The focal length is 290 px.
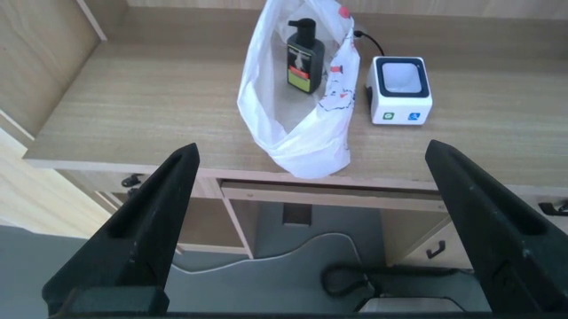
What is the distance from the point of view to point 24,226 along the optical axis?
105.8 centimetres

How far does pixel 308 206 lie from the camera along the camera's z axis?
1.215 metres

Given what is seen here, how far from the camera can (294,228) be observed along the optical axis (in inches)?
46.01

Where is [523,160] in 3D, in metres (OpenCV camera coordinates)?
(0.405, -0.011, 0.490)

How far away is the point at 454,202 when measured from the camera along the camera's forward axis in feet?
0.360

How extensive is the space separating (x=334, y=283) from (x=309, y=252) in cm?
14.0

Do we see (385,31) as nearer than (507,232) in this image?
No

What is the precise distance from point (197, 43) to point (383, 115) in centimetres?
44.2

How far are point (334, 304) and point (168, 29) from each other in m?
0.975

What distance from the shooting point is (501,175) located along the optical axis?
476 mm

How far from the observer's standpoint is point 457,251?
2.723 ft

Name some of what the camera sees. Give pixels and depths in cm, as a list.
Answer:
- bag [297, 105]: 55.8 cm

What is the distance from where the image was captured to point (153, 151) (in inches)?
19.81

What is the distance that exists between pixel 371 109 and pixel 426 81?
0.102 metres

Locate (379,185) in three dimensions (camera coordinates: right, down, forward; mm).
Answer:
(160, 31, 486)

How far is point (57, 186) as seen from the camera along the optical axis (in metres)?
0.686

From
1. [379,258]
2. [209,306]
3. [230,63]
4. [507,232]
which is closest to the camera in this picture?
[507,232]

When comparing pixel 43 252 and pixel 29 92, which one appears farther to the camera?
pixel 43 252
